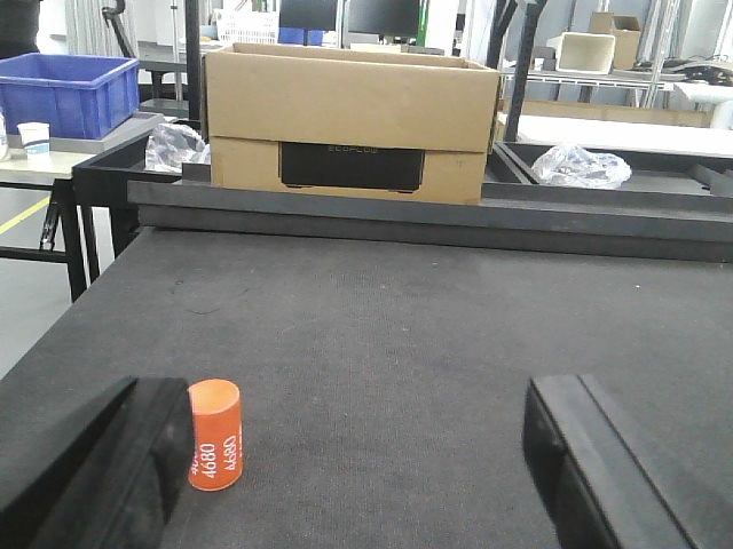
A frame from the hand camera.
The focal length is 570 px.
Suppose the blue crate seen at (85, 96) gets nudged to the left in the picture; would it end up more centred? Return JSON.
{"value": "no"}
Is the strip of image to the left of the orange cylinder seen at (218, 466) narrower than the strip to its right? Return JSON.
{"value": "yes"}
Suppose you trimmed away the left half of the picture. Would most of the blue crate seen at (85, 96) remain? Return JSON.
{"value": "no"}
